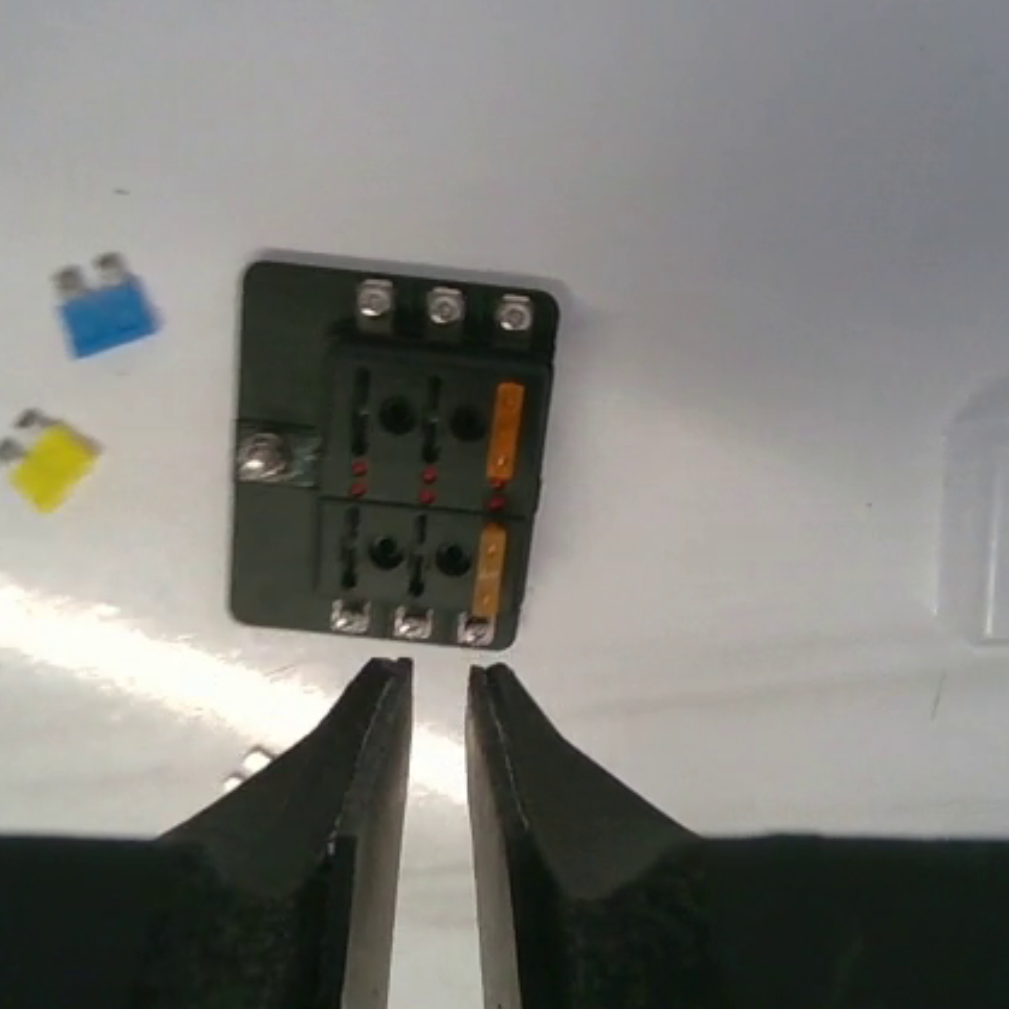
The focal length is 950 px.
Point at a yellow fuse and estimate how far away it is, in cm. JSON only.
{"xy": [49, 453], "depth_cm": 22.1}
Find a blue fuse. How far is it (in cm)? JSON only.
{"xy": [107, 314], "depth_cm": 21.0}
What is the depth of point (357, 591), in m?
0.211
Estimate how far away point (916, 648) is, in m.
0.234
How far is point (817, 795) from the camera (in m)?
0.248
